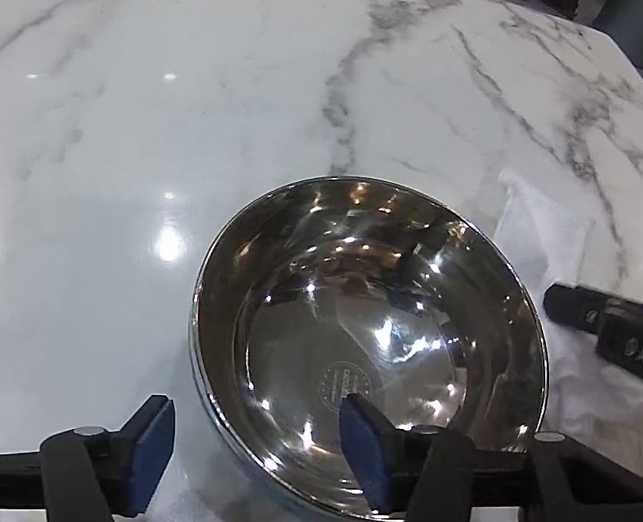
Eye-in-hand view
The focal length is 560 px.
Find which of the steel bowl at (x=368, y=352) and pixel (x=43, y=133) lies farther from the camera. pixel (x=43, y=133)
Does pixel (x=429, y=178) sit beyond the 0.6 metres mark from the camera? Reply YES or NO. NO
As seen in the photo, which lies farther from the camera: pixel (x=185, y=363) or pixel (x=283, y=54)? pixel (x=283, y=54)
